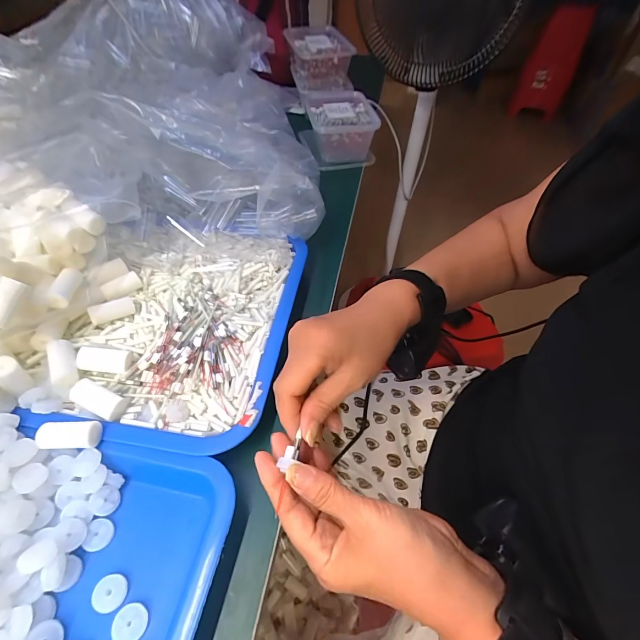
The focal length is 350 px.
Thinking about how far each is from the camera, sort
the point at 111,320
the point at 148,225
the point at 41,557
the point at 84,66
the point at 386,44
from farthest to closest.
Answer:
the point at 386,44
the point at 84,66
the point at 148,225
the point at 111,320
the point at 41,557

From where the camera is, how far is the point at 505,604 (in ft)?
0.65

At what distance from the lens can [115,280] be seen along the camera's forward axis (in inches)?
14.96

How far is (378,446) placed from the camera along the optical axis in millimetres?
465

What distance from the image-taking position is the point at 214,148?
1.289ft

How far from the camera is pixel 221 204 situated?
15.92 inches

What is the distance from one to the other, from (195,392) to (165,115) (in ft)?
0.99

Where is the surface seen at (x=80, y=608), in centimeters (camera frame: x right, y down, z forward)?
(-16.3, 19.6, 23.7)

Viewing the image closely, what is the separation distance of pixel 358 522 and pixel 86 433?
21.3 cm

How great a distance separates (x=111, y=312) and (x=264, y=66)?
16.39 inches

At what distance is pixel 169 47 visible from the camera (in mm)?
602

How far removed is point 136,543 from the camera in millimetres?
263

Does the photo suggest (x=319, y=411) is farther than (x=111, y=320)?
No

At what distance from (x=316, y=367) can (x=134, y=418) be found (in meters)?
0.17

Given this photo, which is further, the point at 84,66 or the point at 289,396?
the point at 84,66

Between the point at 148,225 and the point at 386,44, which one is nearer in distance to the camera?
the point at 148,225

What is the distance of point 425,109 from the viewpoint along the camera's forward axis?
81.2cm

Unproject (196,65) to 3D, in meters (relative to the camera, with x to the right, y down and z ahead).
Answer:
(-0.218, -0.447, 0.614)

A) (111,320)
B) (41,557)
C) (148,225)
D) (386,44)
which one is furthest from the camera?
(386,44)

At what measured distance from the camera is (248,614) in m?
0.24

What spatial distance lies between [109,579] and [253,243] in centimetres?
35.1

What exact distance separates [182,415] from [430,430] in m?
0.31

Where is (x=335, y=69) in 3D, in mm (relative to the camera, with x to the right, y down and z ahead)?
(30, -492, 684)
